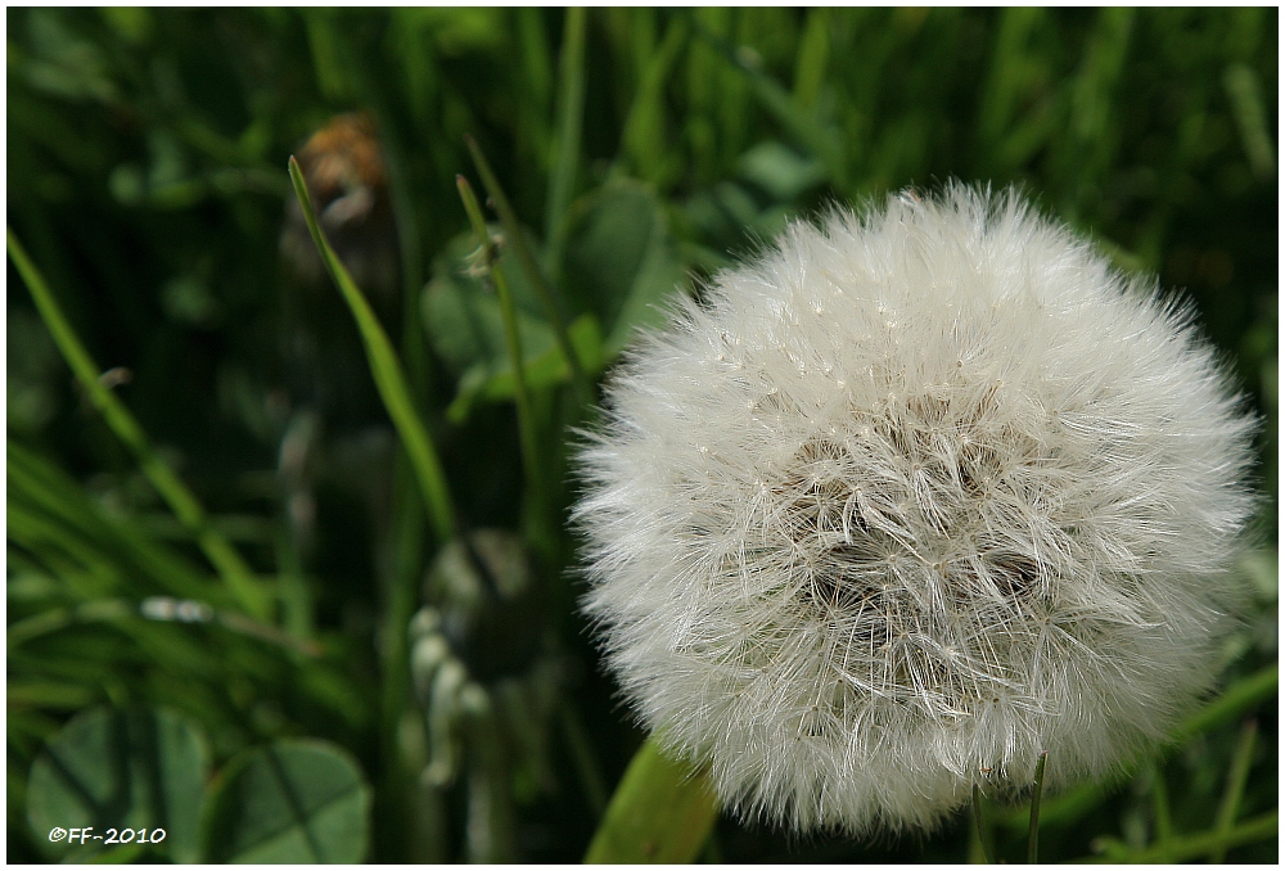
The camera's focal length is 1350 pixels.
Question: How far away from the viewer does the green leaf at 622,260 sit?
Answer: 11.7 centimetres

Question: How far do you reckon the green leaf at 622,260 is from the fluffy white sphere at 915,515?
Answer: 3.9 centimetres

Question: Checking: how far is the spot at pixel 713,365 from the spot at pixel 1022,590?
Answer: 2.6 centimetres

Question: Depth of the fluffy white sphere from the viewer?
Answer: 9.0 centimetres

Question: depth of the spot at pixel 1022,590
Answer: 9.1 centimetres

